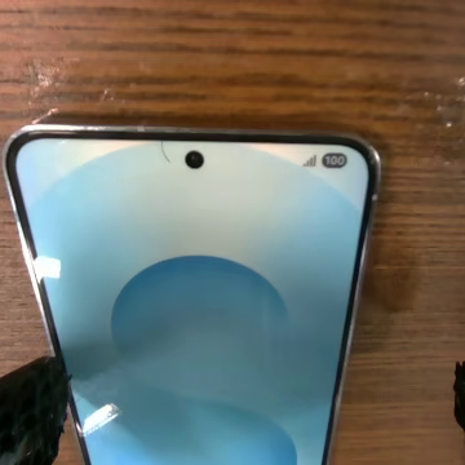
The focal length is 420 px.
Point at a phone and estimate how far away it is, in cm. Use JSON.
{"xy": [195, 227], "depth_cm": 8.6}
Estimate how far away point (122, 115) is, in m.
0.081
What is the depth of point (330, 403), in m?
0.114
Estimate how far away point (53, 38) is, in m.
0.074
